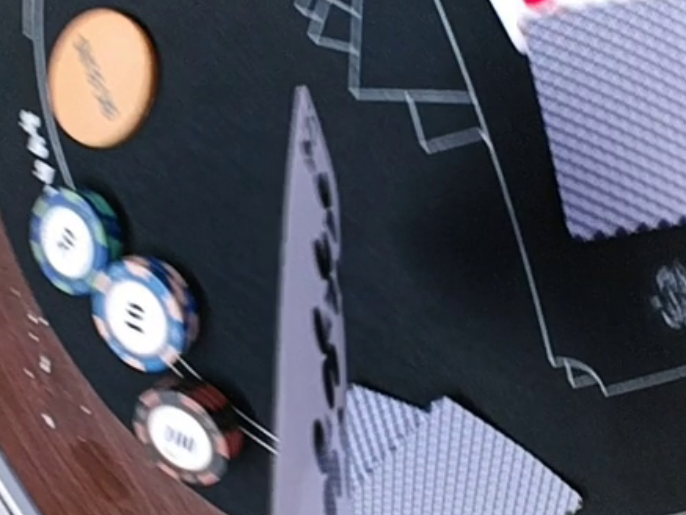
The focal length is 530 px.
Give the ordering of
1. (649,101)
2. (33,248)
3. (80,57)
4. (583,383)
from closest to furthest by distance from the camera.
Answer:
(649,101)
(583,383)
(80,57)
(33,248)

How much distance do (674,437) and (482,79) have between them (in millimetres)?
125

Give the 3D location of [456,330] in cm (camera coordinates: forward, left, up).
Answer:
(15.5, -3.3, -2.1)

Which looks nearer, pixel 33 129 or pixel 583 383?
pixel 583 383

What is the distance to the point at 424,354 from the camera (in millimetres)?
159

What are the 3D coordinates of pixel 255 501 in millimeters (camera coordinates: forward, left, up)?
(193, 35, -96)

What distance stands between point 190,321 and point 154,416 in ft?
0.132

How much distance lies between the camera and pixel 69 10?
0.171m

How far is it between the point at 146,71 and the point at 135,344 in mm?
95

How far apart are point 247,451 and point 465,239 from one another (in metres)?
0.112

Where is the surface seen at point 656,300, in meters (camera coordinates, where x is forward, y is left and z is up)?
(0.135, -0.090, -0.011)

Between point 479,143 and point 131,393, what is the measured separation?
0.161 meters

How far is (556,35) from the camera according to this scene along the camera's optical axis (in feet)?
0.417

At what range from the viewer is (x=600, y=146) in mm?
130

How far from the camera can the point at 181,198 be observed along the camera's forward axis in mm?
173

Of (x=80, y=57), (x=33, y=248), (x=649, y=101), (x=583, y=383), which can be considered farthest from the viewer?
(x=33, y=248)

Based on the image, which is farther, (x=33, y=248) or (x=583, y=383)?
(x=33, y=248)

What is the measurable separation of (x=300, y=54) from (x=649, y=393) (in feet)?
0.480

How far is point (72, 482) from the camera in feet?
0.769

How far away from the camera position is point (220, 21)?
0.155 meters

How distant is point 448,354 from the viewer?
0.515ft

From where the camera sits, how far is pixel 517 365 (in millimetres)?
151

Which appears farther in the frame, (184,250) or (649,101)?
(184,250)
